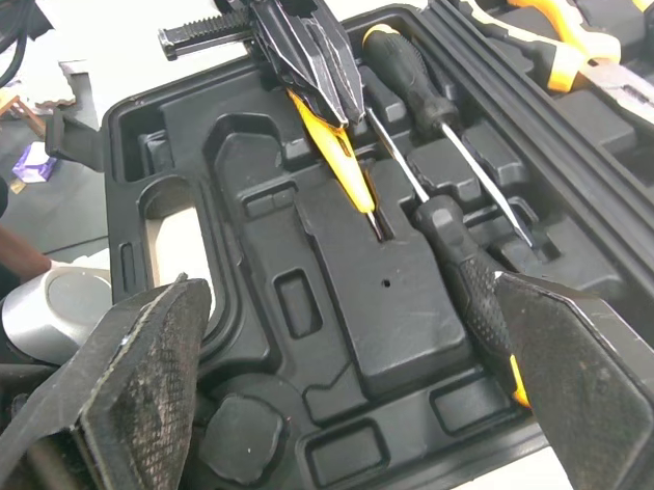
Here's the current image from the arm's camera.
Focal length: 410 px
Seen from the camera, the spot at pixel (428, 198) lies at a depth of 0.177 meters.
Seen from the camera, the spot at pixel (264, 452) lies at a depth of 0.132 meters.
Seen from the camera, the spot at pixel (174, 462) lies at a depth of 0.071 meters.
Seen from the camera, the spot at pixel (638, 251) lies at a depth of 0.145 meters.
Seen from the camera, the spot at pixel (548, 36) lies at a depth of 0.214 meters.
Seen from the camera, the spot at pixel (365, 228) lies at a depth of 0.174 meters.
